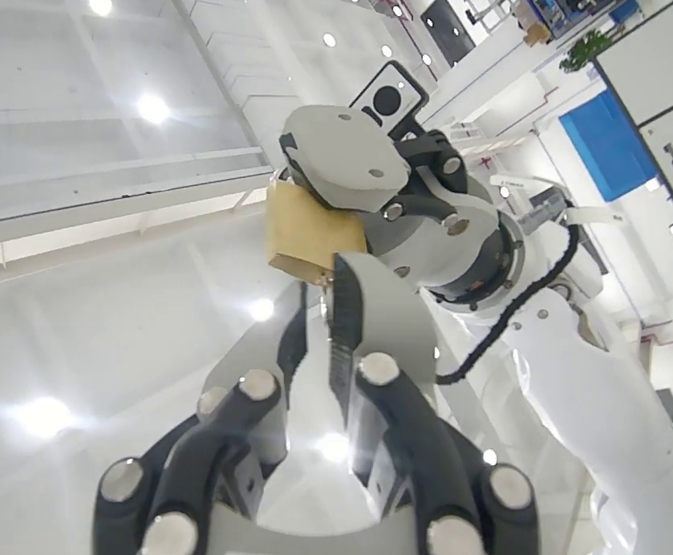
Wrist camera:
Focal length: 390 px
Does pixel [664, 18] or pixel [123, 406] sit farther from the camera? Pixel [123, 406]
In three-dimensional space, how far apart are pixel [549, 303] and pixel [664, 18]? Use cm. Roughly 203 cm
Can you tell how far pixel [131, 118] is from the camera? Use cm. Roughly 323 cm
What depth would a depth sensor at the camera report for pixel [61, 6]? Use cm. Roughly 307 cm
So how far away from us is pixel [549, 303] in this picture? Use cm. Roughly 29 cm
How much distance separates the camera from pixel [180, 334]? Use cm. Roughly 297 cm
